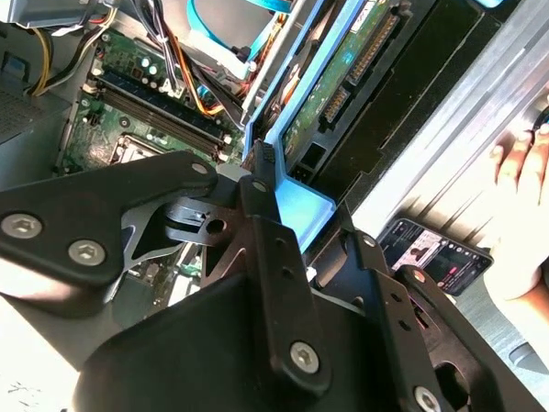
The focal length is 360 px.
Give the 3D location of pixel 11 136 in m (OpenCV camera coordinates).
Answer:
(-0.219, -0.058, 0.295)

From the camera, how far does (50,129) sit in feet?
1.201

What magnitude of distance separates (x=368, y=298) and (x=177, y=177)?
0.200 feet

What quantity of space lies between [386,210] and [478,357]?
1.254 ft

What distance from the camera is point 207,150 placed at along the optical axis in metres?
0.395

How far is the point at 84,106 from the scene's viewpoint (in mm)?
377

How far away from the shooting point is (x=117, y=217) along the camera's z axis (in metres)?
0.077

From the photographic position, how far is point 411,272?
119 millimetres

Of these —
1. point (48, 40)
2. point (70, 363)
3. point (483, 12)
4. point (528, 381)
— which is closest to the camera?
point (70, 363)

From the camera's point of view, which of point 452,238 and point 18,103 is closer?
point 18,103

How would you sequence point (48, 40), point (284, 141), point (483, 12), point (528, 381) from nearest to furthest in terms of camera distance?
point (483, 12), point (284, 141), point (48, 40), point (528, 381)

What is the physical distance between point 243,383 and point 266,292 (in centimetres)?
1.8

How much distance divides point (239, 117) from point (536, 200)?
331 mm

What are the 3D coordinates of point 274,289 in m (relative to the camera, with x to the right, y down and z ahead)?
(0.000, 0.017, 0.074)

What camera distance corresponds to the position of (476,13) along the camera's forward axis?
0.108m

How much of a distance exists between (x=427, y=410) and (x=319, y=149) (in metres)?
0.089

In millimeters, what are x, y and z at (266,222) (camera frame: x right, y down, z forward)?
(-2, 4, 94)

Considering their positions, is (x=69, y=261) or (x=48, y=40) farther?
(x=48, y=40)

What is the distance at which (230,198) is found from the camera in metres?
0.111

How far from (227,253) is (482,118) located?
40.7cm

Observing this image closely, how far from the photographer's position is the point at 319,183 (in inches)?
5.42

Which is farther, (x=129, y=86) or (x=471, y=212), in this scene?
(x=471, y=212)

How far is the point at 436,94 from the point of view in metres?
0.119
